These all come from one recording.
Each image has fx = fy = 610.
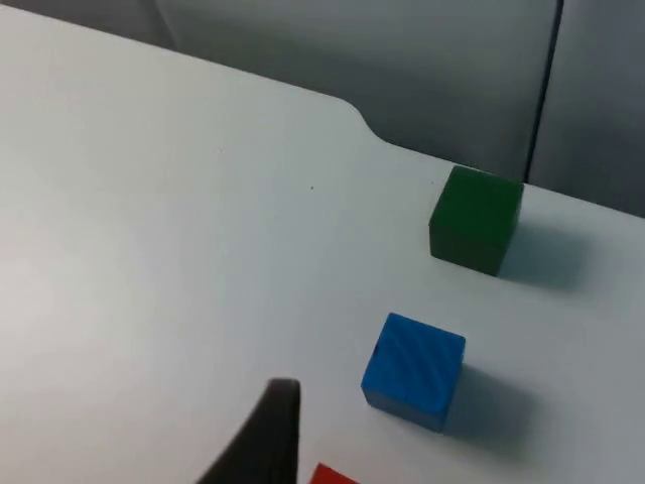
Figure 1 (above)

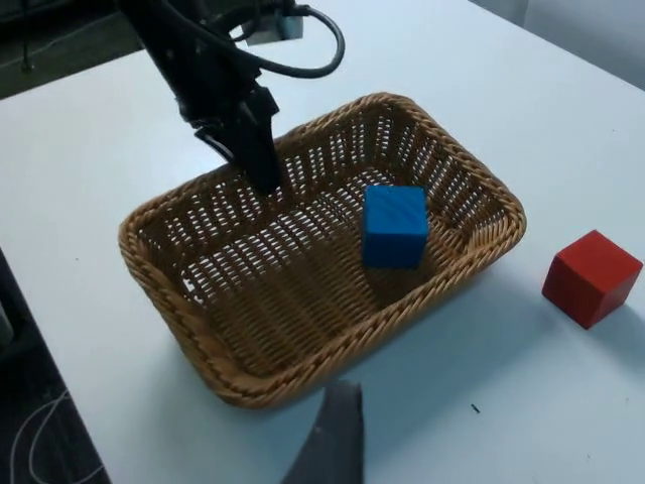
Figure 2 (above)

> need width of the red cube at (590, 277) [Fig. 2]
It's about 0.071 m across.
